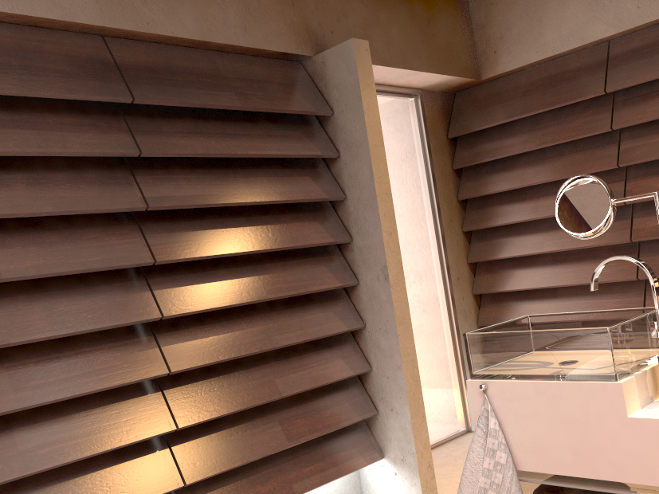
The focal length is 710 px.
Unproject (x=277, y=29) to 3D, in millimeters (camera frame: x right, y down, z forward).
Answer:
(-226, -946, 3052)

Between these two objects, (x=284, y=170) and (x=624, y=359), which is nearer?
(x=624, y=359)

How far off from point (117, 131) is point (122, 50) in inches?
13.7

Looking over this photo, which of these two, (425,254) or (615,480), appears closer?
(615,480)

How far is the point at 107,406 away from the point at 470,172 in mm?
2679

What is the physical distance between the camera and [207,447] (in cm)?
252

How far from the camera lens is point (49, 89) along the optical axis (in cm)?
223

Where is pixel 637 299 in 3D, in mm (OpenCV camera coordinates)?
(1547, 261, 3568)

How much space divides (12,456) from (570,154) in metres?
3.01

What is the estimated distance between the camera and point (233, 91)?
279 centimetres

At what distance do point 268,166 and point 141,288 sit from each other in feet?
2.63

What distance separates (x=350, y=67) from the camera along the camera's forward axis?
3.03m

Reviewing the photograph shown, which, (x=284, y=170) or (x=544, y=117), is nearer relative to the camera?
(x=284, y=170)

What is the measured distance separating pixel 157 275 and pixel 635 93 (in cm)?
252

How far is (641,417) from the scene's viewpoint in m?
1.59

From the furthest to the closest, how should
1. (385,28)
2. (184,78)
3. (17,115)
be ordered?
(385,28) > (184,78) > (17,115)

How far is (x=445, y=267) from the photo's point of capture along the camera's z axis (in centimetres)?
409

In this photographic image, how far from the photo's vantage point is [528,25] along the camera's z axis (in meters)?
3.89

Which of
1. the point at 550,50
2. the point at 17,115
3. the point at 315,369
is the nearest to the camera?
the point at 17,115

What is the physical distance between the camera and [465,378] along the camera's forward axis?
408cm

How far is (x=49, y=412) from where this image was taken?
2.19 metres

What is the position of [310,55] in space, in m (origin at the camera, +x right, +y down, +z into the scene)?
(-0.09, -0.87, 3.17)

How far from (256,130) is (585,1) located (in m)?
1.97
